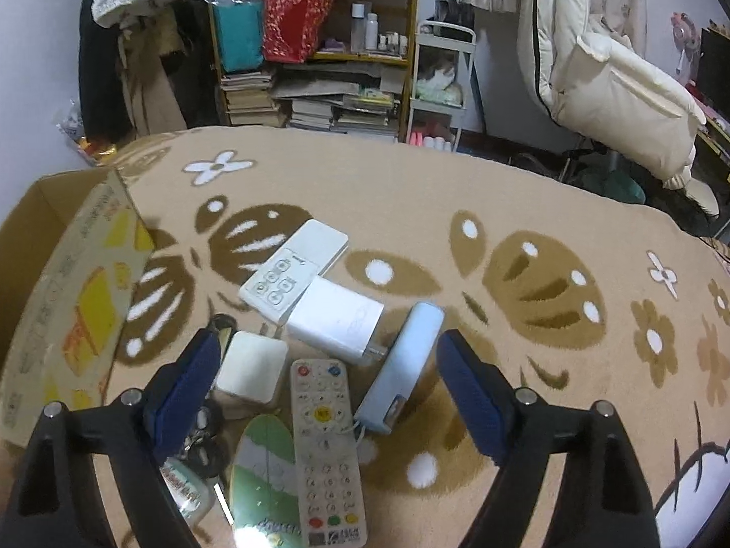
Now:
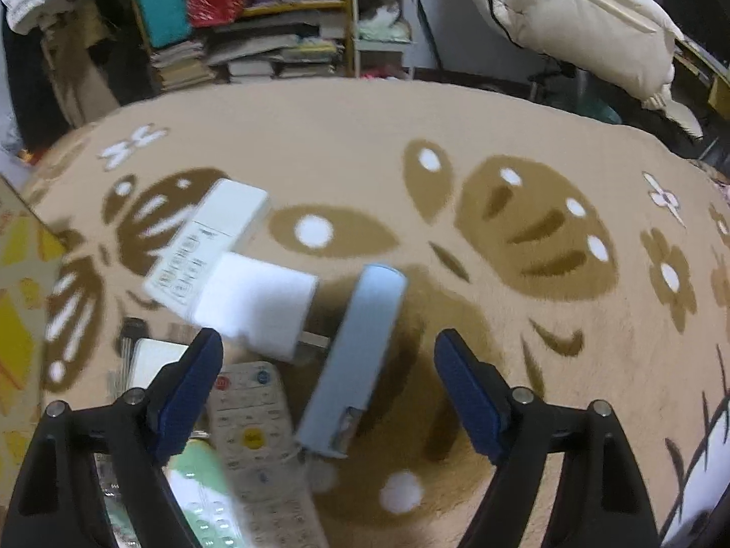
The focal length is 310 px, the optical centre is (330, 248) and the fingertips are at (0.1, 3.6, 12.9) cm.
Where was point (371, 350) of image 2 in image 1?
[416, 360]
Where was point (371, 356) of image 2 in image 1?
[415, 364]
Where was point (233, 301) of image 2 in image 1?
[321, 312]
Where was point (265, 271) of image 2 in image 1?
[346, 295]
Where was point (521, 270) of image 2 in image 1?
[526, 321]
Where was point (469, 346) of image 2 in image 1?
[475, 351]
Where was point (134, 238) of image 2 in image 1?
[225, 250]
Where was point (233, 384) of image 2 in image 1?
[312, 373]
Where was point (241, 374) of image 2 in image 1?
[318, 367]
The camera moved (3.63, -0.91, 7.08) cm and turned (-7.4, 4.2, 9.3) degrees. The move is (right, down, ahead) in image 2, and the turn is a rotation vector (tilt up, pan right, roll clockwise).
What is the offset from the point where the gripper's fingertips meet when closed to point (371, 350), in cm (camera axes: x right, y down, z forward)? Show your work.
In image 1: (416, 360)
Lens distortion: too large to triangulate
Estimated depth ≈ 15.2 cm
Right of the camera ≈ 2.1 cm
Down from the camera ≈ 5.2 cm
Offset = (right, down, depth) - fingertips = (2.1, 5.2, 15.2) - (0.1, 3.6, 12.9) = (2.0, 1.6, 2.3) cm
Between the fingers? no
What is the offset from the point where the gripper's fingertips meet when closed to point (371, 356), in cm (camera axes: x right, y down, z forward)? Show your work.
In image 1: (415, 364)
Lens distortion: too large to triangulate
Estimated depth ≈ 15.1 cm
Right of the camera ≈ 2.1 cm
Down from the camera ≈ 5.5 cm
Offset = (right, down, depth) - fingertips = (2.1, 5.5, 15.1) - (0.1, 3.6, 12.9) = (2.0, 1.9, 2.2) cm
Between the fingers? no
